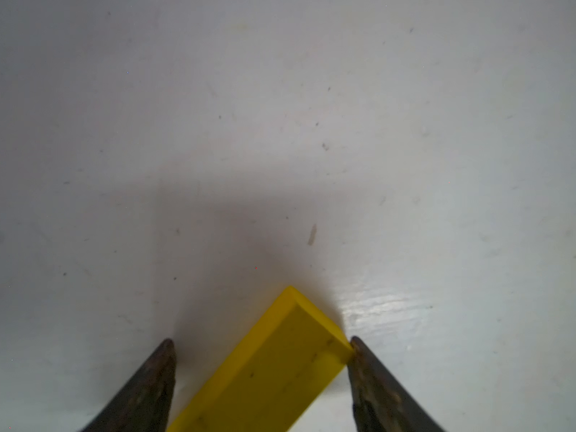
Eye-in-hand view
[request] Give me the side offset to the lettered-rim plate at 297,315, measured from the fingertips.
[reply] This image doesn't seem to have a lettered-rim plate in it.
